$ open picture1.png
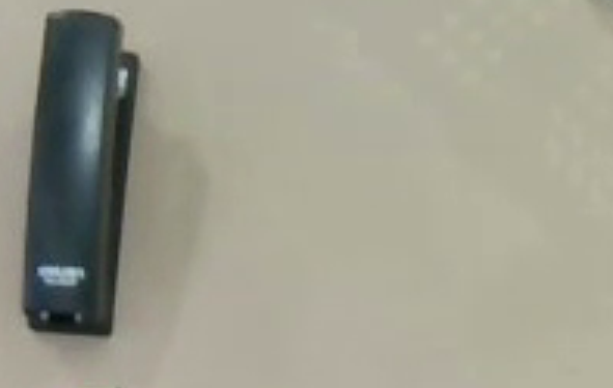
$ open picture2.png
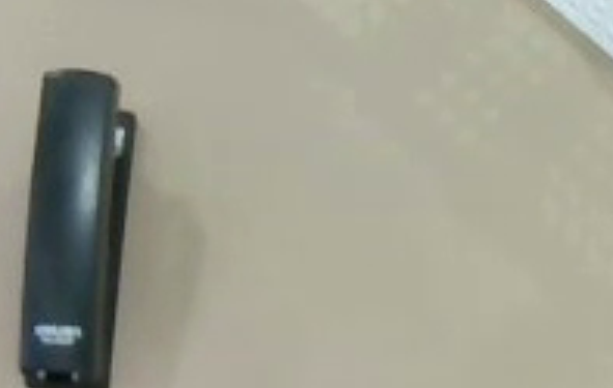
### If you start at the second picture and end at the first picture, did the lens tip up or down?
down

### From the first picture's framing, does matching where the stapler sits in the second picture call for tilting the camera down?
no

